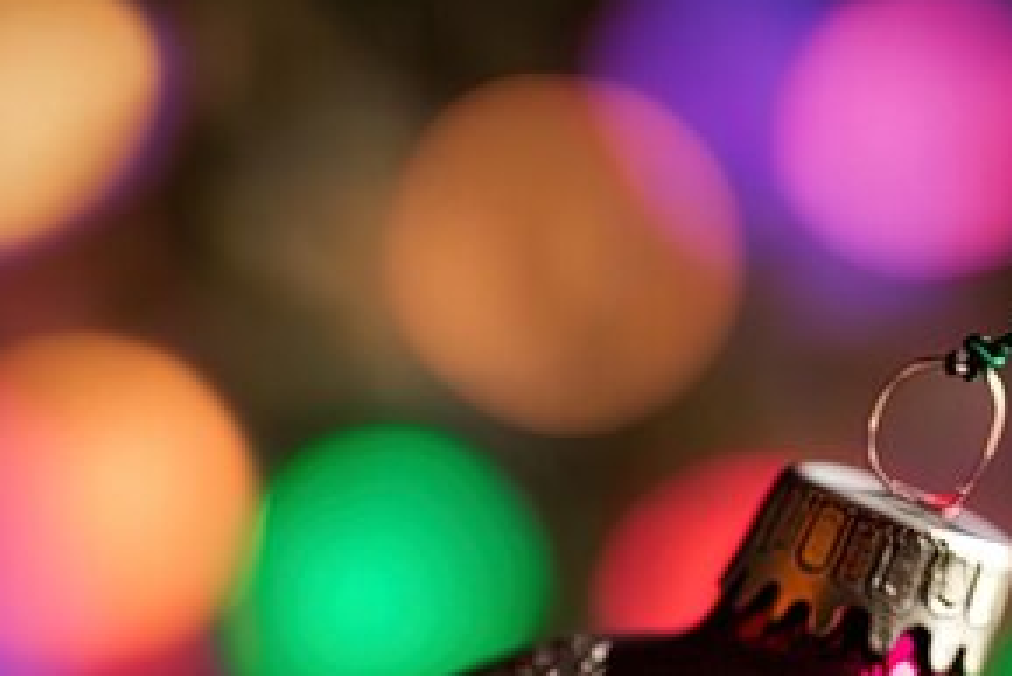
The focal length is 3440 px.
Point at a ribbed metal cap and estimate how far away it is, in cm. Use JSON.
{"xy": [873, 565], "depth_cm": 26.2}
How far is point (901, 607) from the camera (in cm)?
26.1
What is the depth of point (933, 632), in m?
0.26
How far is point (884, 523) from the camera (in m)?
0.26
